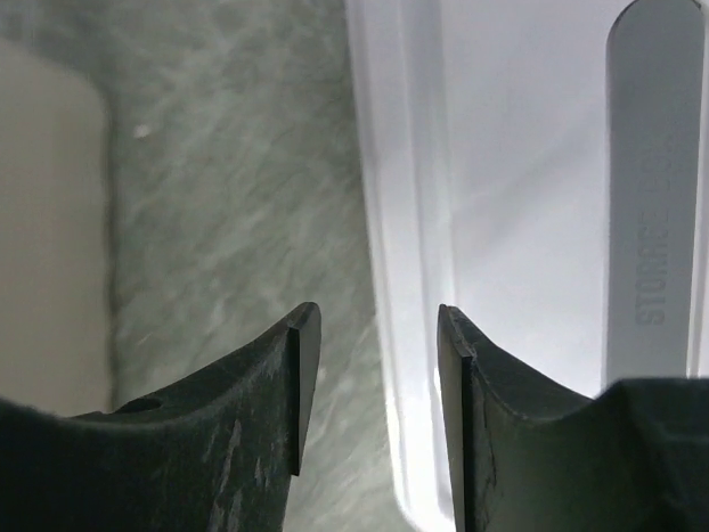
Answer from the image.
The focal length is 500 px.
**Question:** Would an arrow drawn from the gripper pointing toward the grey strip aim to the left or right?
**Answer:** right

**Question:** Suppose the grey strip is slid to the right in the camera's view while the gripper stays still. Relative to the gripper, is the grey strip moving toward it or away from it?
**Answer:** away from it

